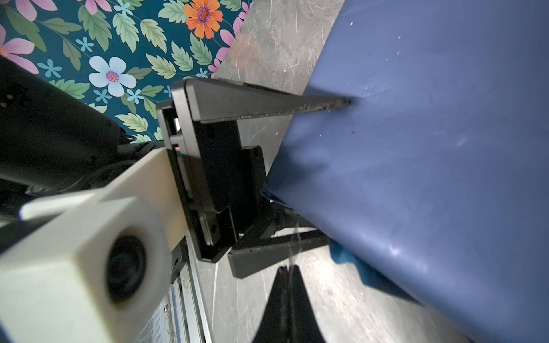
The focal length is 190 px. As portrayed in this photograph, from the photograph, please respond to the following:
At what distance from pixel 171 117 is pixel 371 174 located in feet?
0.362

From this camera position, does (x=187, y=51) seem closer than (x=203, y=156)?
No

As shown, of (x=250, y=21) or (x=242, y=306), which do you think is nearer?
(x=242, y=306)

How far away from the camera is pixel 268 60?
1.148 feet

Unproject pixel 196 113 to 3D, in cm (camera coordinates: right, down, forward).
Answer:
(-4.7, -2.6, 9.8)

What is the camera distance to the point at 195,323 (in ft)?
0.820

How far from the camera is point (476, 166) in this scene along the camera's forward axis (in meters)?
0.064

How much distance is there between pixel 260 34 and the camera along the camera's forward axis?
0.410 metres

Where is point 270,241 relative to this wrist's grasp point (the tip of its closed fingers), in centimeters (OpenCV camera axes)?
(-1.0, -0.6, 2.6)

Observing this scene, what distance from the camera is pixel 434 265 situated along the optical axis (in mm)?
61

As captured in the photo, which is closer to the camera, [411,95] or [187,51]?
[411,95]

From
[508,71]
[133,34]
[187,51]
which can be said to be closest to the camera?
[508,71]

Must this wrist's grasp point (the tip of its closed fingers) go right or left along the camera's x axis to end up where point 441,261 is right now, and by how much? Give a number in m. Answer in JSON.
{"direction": "right", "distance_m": 0.050}

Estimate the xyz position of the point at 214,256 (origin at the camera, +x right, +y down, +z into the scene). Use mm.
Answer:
(-49, 57, 130)

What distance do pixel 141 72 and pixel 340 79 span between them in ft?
1.972

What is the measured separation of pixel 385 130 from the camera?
3.51 inches

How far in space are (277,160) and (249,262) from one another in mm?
63

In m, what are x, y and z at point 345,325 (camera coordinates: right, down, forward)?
(0.043, 0.111, 0.142)

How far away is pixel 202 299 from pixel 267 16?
0.501 meters

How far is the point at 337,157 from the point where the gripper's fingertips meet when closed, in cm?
6.1

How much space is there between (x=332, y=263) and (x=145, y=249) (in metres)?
0.139

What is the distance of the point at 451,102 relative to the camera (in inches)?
2.98

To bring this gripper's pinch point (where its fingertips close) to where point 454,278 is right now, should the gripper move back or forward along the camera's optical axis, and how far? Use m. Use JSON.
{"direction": "back", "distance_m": 0.037}

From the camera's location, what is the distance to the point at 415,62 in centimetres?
9.1

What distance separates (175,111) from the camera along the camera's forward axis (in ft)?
0.352

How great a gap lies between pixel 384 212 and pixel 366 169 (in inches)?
0.77

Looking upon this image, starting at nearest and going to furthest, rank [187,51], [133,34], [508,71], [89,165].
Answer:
[508,71] < [89,165] < [133,34] < [187,51]
